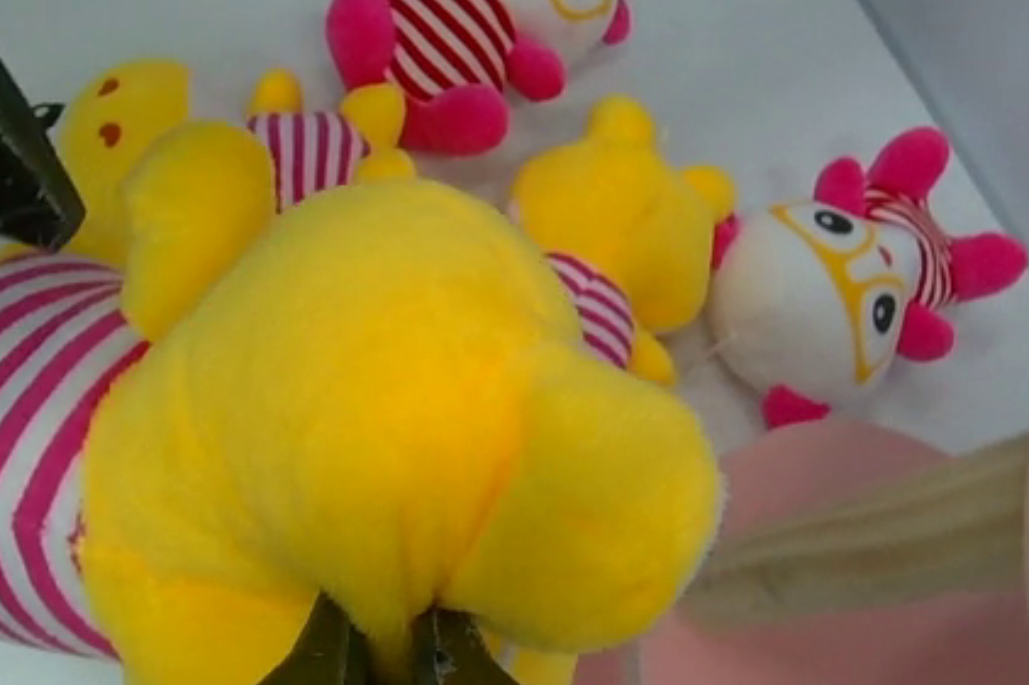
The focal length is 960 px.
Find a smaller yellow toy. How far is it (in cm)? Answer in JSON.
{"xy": [625, 225], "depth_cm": 47.6}
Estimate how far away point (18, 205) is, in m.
0.17
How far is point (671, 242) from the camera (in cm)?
48.4
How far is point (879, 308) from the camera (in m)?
0.50
